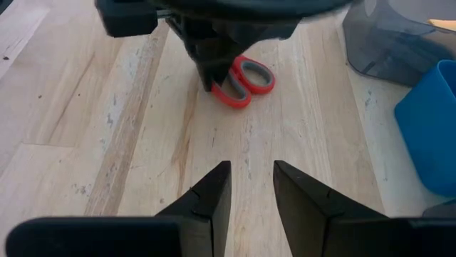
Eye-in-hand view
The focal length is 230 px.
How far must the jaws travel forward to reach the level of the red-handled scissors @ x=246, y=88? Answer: Still 16.0 cm.
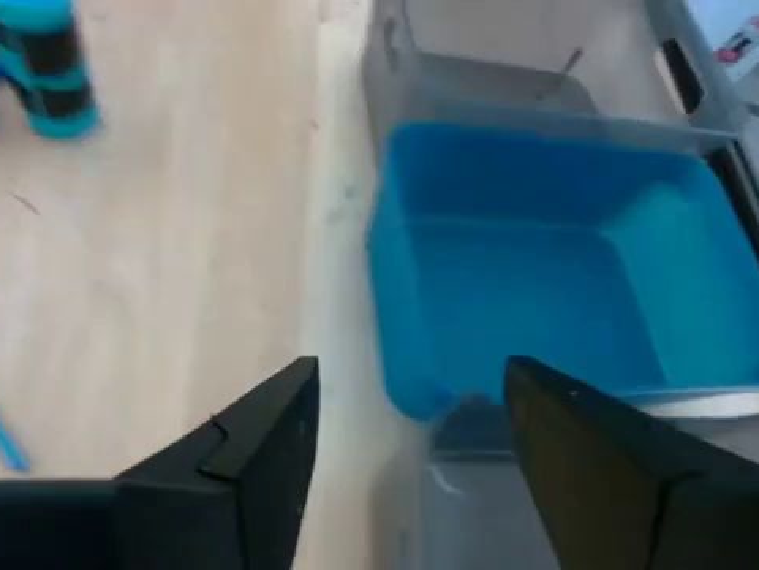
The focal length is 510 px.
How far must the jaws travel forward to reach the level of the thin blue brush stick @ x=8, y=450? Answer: Still 6.0 cm.
